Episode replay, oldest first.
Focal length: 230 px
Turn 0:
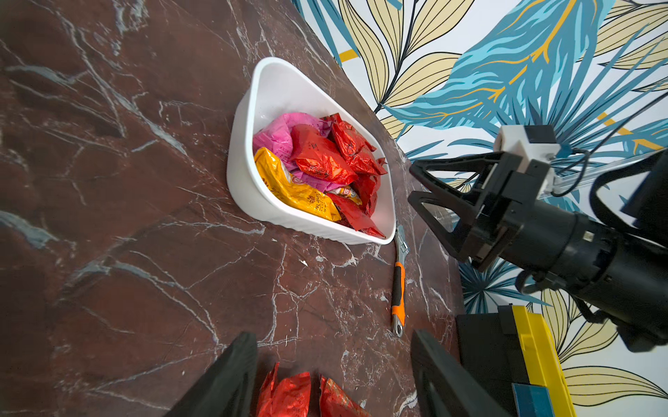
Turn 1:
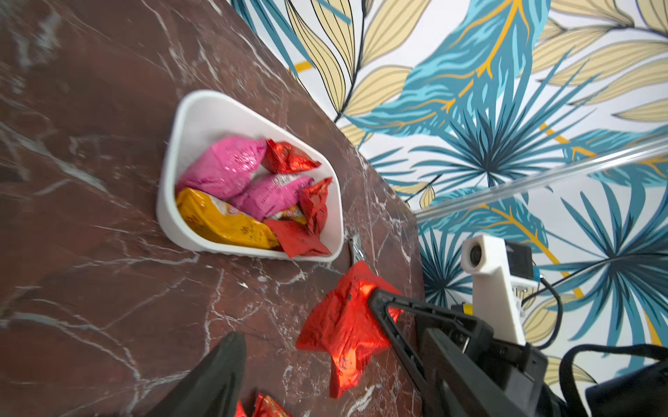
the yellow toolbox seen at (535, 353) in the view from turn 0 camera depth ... 0.478 metres
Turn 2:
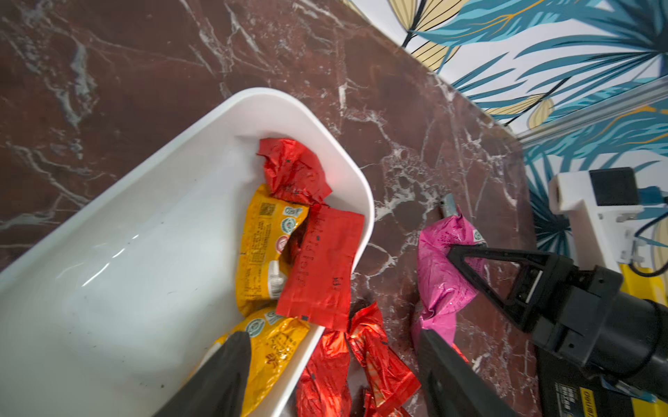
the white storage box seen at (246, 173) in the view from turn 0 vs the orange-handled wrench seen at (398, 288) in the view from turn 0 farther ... The orange-handled wrench
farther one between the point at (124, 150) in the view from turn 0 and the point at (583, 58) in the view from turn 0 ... The point at (583, 58) in the view from turn 0
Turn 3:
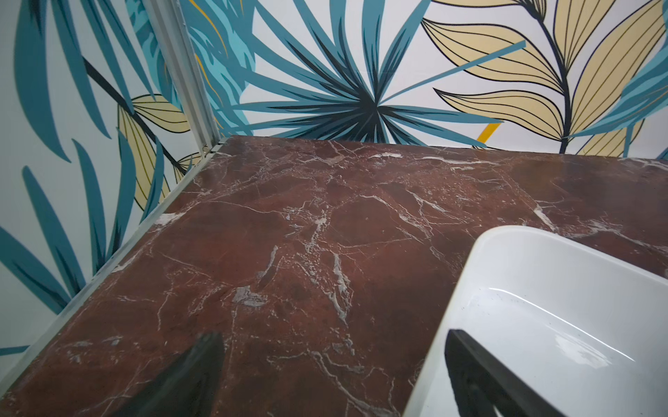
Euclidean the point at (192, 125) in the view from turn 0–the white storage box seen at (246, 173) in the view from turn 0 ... 0.085 metres
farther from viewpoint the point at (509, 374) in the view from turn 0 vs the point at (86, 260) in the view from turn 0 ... The point at (509, 374) in the view from turn 0
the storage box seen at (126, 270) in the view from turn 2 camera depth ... 0.177 metres
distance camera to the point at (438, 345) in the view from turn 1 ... 0.082 metres
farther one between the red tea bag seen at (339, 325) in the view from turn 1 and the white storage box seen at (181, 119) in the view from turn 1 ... The white storage box
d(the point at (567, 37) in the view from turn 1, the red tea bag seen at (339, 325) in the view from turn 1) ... 0.647 metres
